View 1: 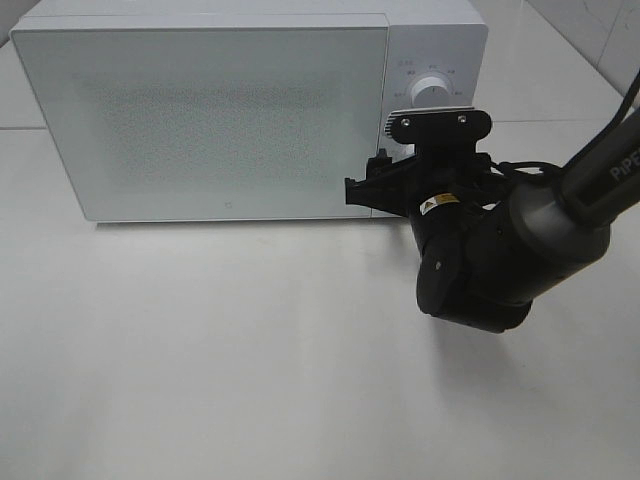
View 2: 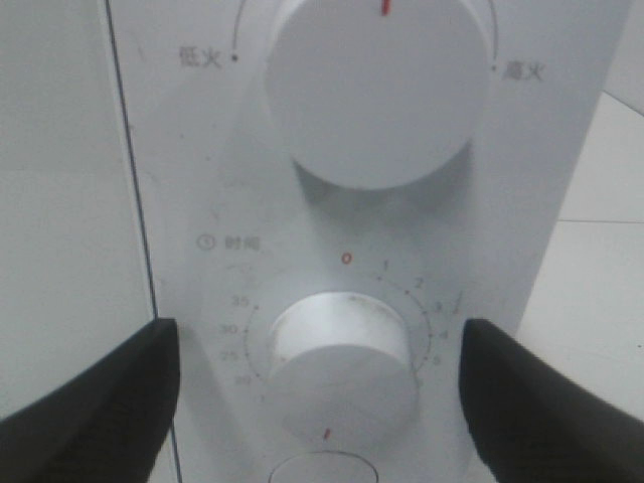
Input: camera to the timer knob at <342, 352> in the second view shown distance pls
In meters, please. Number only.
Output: 0.11
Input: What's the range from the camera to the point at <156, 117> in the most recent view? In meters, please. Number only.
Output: 0.10
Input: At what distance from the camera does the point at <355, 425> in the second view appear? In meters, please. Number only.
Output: 0.13
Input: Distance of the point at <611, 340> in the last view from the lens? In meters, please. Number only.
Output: 0.30
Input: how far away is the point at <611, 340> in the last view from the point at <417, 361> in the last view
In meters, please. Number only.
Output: 0.22
